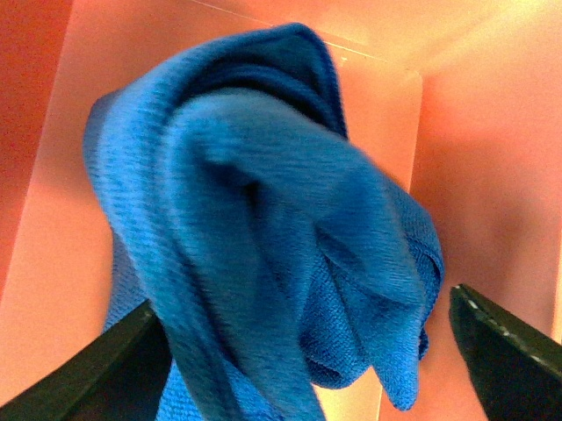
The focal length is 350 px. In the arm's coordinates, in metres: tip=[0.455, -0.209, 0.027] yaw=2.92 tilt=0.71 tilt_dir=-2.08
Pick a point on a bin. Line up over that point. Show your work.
Bin: at (492, 175)
Going straight down, the gripper lands at: (246, 279)
Error right in the picture ≈ 0.105 m
Error up in the picture ≈ 0.052 m
Picture right, in the arm's axes = (cos(yaw), sin(yaw)) = (cos(2.92), sin(2.92)) = (-0.976, 0.220)
Picture up, in the arm's axes = (-sin(yaw), cos(yaw)) = (-0.220, -0.976)
Move = error right × picture right + error up × picture up = 0.105 × (-0.976, 0.220) + 0.052 × (-0.220, -0.976) = (-0.114, -0.028) m
Goal = tip + move = (0.455, -0.209) + (-0.114, -0.028) = (0.341, -0.237) m
Length of the move = √((-0.114)² + (-0.028)²) = 0.117 m
Lined up before moving (within 0.02 m)? 0.117 ≥ 0.02, so no
